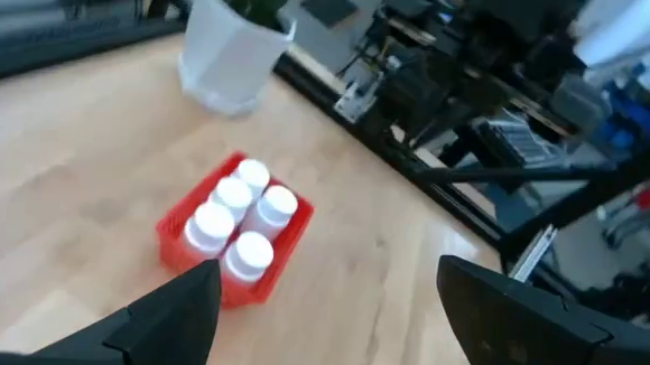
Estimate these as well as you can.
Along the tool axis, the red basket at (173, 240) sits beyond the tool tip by 0.180 m.
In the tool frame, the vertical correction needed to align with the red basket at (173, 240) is 0.077 m down.
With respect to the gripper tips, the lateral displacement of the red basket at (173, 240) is 0.113 m left.
